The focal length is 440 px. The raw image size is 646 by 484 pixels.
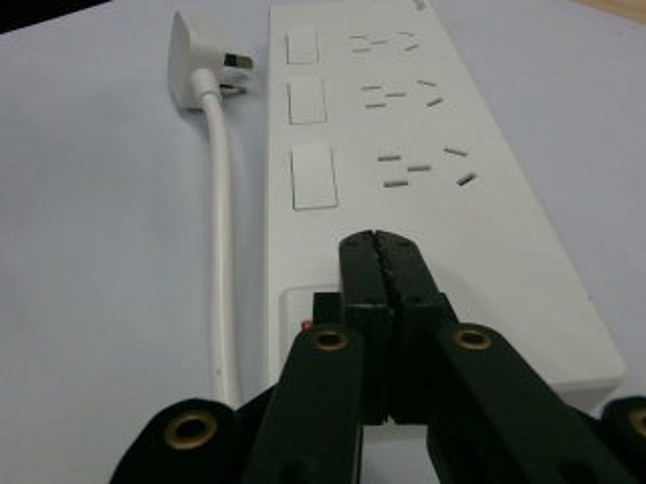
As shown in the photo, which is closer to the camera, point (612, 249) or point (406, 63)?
point (612, 249)

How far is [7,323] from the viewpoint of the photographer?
0.471 feet

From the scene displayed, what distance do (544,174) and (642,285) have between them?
57 millimetres

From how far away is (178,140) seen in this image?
20.2cm

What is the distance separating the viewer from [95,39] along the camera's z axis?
0.881ft

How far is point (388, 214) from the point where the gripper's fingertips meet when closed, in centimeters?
2.7

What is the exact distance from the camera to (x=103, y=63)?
249mm

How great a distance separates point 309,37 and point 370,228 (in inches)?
4.64

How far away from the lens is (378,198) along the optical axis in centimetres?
13.6

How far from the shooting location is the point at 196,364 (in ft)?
0.43

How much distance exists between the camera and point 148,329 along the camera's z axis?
5.49 inches

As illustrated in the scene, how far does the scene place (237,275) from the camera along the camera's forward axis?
0.498 feet

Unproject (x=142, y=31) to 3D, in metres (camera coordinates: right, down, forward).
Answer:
(-0.112, -0.131, 0.273)

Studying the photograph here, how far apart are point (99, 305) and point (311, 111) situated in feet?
0.33

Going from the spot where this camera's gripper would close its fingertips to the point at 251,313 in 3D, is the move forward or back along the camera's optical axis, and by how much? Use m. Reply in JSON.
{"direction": "forward", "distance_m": 0.030}

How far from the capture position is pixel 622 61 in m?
0.23

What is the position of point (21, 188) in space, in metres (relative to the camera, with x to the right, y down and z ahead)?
(-0.126, -0.022, 0.185)

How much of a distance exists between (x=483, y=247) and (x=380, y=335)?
61mm

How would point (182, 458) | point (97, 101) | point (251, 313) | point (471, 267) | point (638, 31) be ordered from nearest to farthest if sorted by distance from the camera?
point (182, 458) < point (471, 267) < point (251, 313) < point (97, 101) < point (638, 31)

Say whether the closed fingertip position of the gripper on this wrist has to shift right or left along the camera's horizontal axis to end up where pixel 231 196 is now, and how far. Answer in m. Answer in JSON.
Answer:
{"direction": "left", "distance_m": 0.043}

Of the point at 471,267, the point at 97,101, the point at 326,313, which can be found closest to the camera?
the point at 326,313

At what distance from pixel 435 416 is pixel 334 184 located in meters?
0.09

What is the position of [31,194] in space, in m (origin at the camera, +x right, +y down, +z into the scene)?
(-0.120, -0.020, 0.182)

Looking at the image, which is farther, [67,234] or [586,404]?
[67,234]

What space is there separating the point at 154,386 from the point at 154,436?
7.9 centimetres

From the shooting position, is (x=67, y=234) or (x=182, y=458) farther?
(x=67, y=234)

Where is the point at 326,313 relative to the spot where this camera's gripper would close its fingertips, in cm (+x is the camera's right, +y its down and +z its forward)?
(-1.1, 0.6, -2.5)
